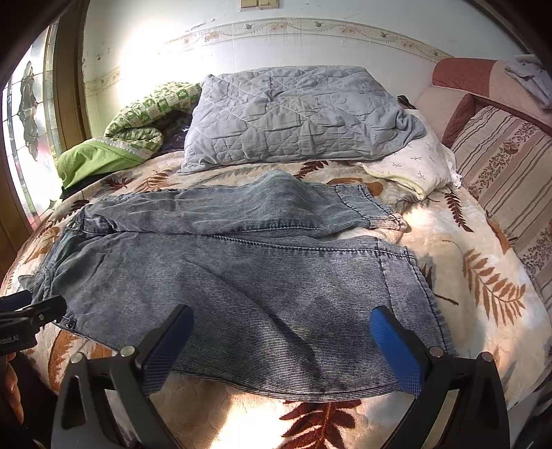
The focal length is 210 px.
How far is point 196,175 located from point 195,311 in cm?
41.6

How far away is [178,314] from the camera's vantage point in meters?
0.09

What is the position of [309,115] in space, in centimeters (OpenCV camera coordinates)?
(7.0, -29.9, 42.8)

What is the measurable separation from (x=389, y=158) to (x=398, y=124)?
0.09m

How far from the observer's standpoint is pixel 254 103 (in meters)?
0.45

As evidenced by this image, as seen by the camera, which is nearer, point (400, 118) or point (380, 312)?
point (380, 312)

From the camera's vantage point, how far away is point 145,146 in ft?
1.74

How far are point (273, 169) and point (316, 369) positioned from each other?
42.7 cm

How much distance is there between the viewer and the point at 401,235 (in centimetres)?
27.6

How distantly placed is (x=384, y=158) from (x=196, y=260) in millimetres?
476

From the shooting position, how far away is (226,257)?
0.24 meters

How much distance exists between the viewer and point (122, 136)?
494mm

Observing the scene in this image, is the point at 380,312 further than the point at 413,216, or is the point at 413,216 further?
the point at 413,216

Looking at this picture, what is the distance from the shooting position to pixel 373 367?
13.5 centimetres

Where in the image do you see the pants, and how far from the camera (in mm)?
(241, 276), 217 mm

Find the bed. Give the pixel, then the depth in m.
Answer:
[448,241], 0.240 m

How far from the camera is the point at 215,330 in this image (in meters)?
0.17

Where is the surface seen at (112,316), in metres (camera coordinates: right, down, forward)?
(-0.181, 0.078, 0.166)
